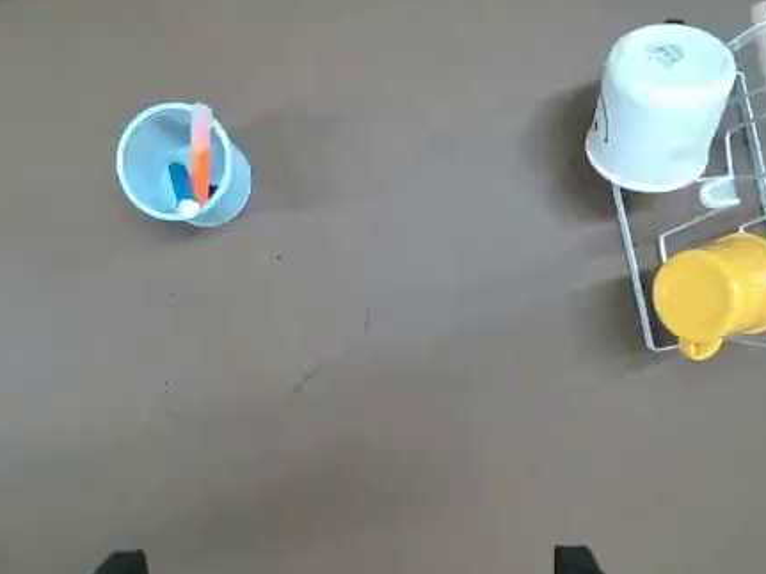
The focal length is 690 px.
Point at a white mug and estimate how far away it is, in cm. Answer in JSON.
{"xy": [670, 71], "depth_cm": 47.0}
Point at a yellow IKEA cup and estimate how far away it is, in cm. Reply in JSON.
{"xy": [726, 288], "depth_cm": 45.9}
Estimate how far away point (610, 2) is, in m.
0.612
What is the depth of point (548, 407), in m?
0.629
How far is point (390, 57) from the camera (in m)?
0.617
